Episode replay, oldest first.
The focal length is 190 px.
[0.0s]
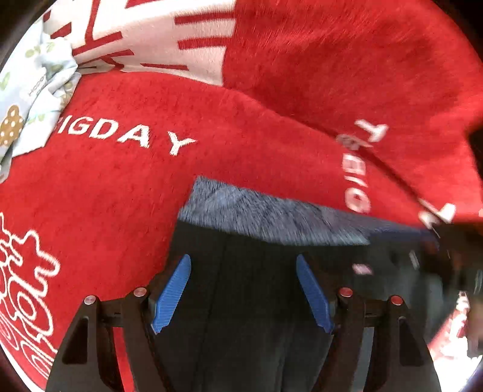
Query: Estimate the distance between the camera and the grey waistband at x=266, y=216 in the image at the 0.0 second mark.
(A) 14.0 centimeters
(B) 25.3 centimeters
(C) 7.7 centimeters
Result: A
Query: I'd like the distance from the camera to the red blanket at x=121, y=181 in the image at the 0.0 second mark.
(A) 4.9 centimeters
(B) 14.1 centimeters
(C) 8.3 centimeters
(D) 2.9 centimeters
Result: B
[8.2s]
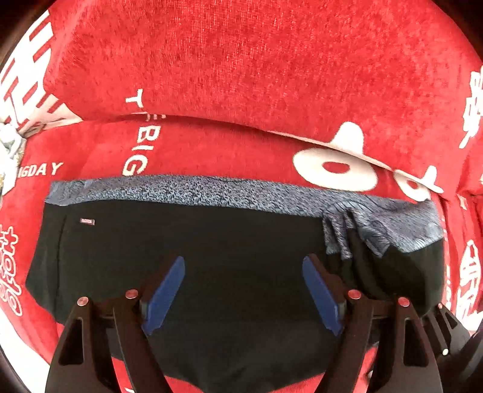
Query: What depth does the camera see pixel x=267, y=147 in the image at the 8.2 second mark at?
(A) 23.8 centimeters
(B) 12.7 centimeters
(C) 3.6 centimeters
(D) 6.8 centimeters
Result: A
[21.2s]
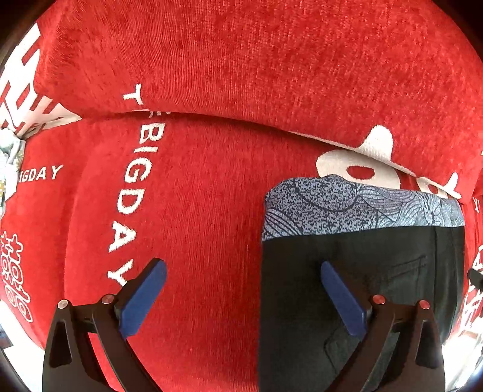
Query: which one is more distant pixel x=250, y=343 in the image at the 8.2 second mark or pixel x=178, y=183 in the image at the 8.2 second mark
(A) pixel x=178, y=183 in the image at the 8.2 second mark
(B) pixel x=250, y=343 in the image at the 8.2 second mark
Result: A
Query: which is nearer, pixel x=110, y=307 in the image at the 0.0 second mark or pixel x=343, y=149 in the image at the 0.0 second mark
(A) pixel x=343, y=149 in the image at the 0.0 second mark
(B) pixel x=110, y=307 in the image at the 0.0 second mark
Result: B
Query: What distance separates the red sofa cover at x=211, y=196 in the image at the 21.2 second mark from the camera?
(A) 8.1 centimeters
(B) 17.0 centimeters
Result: B
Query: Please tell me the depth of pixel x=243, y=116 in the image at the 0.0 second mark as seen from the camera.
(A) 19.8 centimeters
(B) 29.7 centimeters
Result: A
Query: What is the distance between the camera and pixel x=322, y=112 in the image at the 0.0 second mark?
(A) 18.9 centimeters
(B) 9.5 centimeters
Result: A
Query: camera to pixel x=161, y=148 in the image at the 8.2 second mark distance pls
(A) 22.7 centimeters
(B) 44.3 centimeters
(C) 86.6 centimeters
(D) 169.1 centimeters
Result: A
